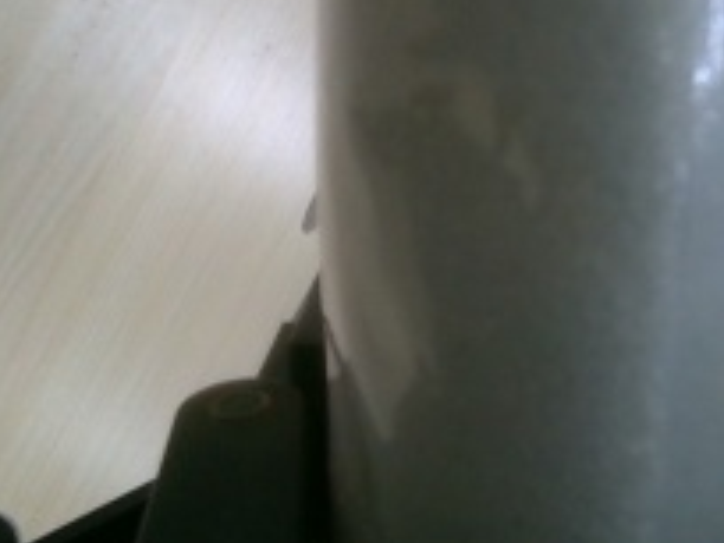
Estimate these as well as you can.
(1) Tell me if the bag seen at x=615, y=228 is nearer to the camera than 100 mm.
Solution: yep
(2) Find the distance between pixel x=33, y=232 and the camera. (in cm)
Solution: 28.7 cm
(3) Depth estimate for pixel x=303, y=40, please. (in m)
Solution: 0.403 m
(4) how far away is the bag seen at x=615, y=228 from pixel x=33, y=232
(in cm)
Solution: 26.7 cm
